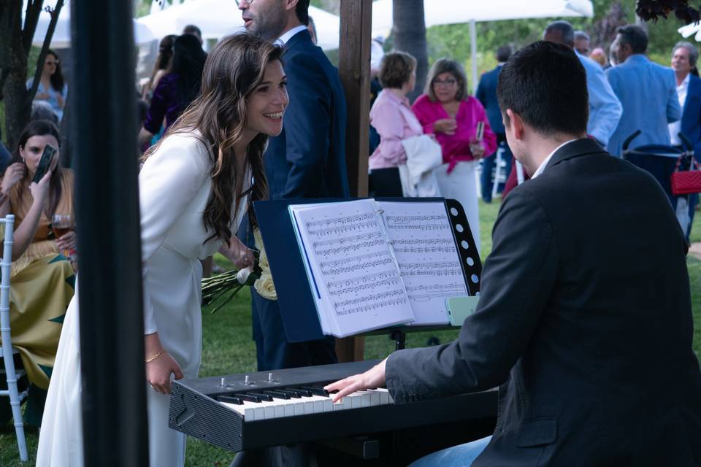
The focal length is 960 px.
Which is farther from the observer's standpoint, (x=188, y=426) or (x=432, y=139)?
(x=432, y=139)

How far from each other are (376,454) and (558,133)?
2.86ft

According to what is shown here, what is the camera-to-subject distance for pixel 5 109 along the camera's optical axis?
6.52 meters

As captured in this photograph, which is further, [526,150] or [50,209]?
[50,209]

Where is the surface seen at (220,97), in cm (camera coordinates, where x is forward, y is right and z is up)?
(285, -39, 40)

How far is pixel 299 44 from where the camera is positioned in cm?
386

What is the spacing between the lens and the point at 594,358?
1903 mm

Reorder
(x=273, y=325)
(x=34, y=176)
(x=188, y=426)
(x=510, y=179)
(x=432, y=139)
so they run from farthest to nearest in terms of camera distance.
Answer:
(x=510, y=179)
(x=432, y=139)
(x=34, y=176)
(x=273, y=325)
(x=188, y=426)

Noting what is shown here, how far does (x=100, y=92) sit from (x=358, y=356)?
374cm

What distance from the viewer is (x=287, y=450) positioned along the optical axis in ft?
7.86

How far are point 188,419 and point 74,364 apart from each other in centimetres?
51

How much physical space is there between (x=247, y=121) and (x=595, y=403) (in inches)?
55.6

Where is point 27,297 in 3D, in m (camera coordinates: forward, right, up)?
(4.62, -1.56, -0.31)

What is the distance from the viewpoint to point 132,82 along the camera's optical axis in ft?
2.46

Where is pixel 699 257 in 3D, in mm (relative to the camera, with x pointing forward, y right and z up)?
(9977, 3637, -247)

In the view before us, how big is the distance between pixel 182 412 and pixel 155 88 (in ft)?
18.4

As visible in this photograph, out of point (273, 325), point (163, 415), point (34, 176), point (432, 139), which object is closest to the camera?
point (163, 415)

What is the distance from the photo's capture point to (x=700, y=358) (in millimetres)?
6121

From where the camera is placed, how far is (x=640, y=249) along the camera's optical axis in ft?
6.32

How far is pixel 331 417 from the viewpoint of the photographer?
87.5 inches

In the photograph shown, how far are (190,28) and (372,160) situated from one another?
2.47 meters

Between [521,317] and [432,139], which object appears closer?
[521,317]

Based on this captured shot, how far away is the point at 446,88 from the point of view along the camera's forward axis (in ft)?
25.8
